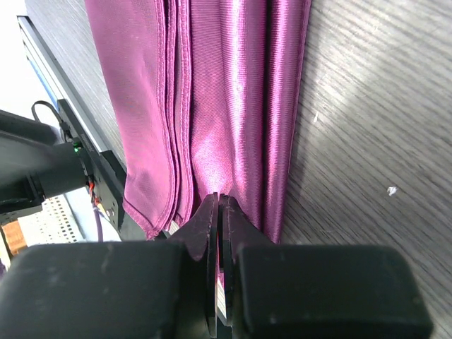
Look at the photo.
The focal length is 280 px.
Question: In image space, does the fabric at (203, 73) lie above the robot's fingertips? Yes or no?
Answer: yes

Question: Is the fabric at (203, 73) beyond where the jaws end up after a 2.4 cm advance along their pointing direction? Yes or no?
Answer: yes

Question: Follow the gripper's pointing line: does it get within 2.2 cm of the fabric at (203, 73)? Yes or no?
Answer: no

